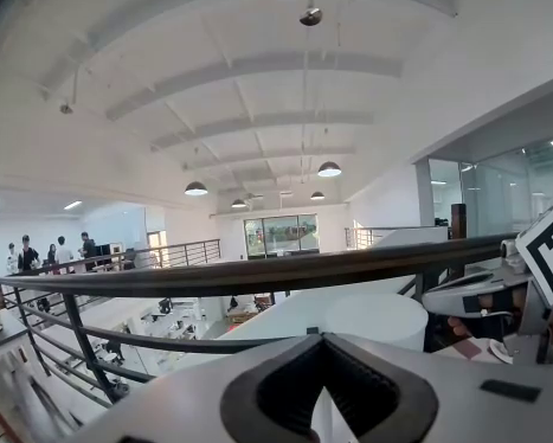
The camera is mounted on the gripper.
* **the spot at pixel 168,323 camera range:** 14.6 ft
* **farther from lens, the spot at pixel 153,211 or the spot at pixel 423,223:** The spot at pixel 153,211
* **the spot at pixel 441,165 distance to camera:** 9.2 ft
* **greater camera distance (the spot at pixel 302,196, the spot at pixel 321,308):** The spot at pixel 302,196
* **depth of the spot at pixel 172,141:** 13.9 ft
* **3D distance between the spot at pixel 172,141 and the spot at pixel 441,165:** 20.5 ft
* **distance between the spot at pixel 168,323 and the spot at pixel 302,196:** 19.3 ft
